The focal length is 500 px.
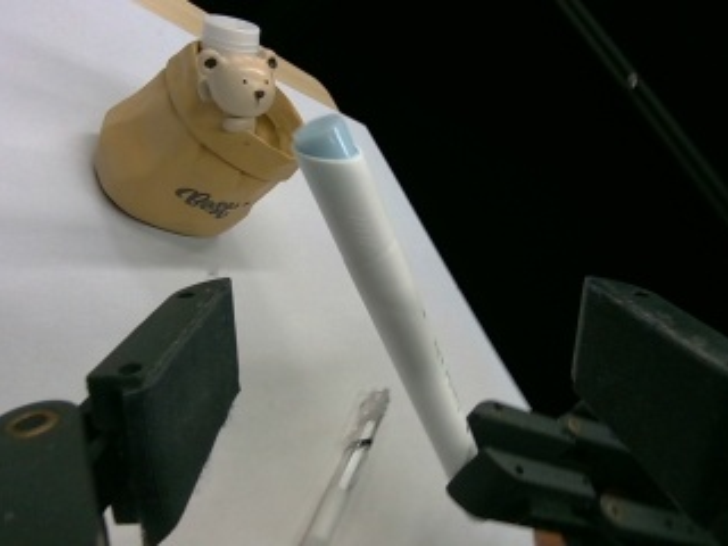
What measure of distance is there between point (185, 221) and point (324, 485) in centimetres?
15.2

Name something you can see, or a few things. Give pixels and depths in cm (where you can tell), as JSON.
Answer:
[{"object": "pen", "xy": [376, 267], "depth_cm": 10.9}, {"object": "thin clear stick", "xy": [349, 451]}]

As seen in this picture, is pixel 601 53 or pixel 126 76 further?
pixel 601 53

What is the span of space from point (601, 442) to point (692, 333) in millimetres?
115

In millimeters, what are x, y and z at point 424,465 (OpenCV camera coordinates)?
(41, 130, 331)

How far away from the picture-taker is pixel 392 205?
1.833ft

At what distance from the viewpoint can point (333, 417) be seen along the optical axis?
28.5 cm

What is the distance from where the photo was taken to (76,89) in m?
0.27

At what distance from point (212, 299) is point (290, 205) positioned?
0.30 m

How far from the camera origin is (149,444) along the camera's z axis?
0.06 meters

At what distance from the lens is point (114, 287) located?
0.22 m

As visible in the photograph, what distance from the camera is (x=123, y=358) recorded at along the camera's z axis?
0.221 ft

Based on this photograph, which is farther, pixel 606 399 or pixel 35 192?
pixel 35 192

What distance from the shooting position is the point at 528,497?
145mm

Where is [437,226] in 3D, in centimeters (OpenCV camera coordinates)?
(18.6, -11.8, 124.8)

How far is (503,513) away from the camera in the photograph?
149mm

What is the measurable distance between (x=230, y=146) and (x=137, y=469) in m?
0.18

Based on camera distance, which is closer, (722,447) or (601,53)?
(722,447)
